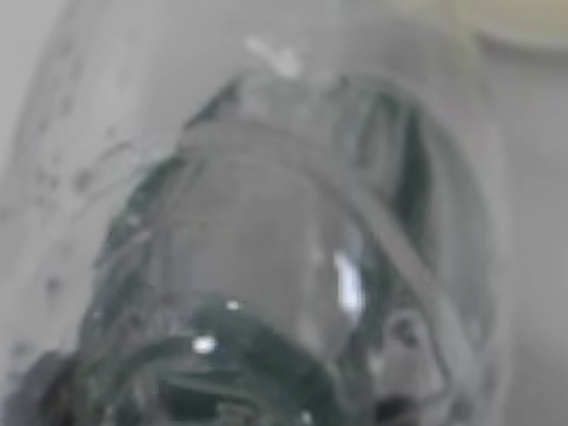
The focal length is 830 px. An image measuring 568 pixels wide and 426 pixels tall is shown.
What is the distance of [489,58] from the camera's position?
230 millimetres

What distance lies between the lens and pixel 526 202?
22.3 cm

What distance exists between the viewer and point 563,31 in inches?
8.51

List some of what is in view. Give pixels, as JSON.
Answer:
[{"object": "bottle", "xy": [252, 271]}]

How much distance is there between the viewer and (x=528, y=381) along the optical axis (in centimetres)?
22.1

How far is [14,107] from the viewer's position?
346 millimetres

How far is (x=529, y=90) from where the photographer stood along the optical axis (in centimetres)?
22.3

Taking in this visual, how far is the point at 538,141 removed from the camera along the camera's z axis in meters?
0.221
